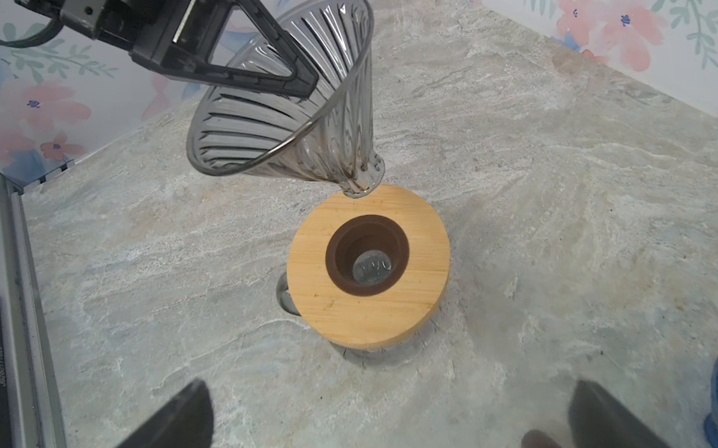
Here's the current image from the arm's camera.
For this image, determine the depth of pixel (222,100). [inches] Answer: 8.2
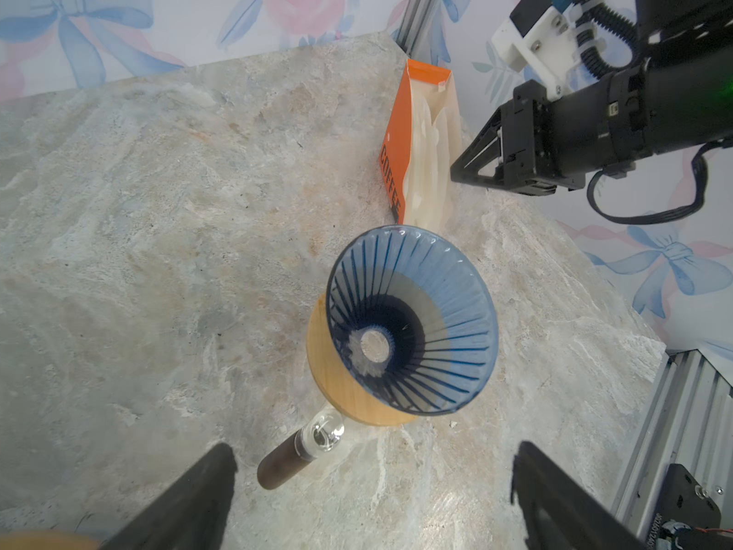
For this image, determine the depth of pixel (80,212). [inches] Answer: 11.8
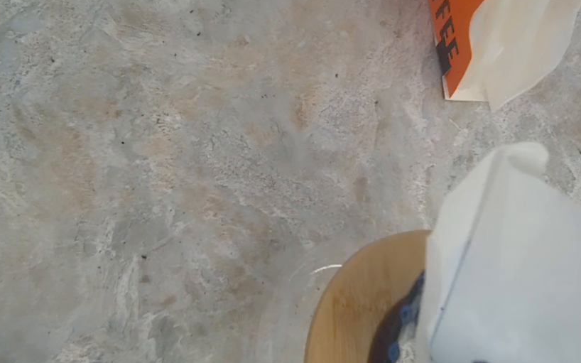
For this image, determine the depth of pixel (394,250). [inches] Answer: 7.6
